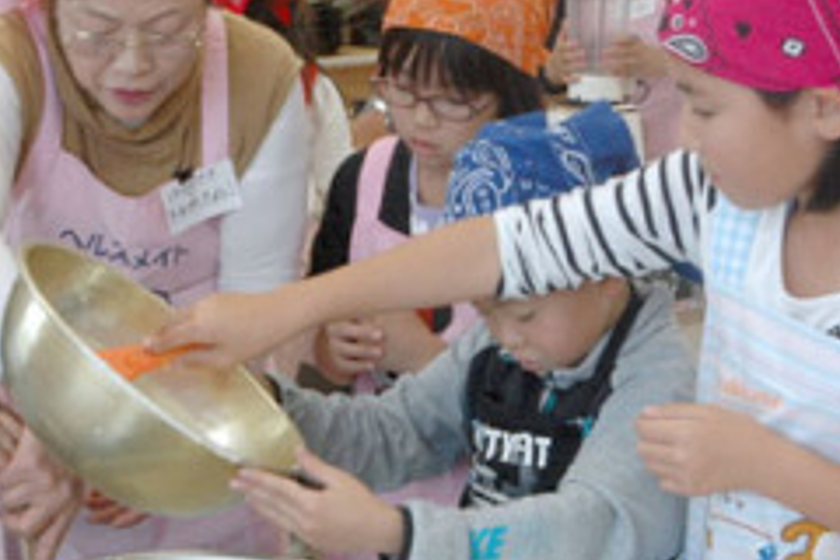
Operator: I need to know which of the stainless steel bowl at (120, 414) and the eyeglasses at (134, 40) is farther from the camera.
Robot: The eyeglasses
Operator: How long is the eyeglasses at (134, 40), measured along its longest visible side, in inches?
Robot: ~6 in
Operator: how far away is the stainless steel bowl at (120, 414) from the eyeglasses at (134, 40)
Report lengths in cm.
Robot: ~71 cm
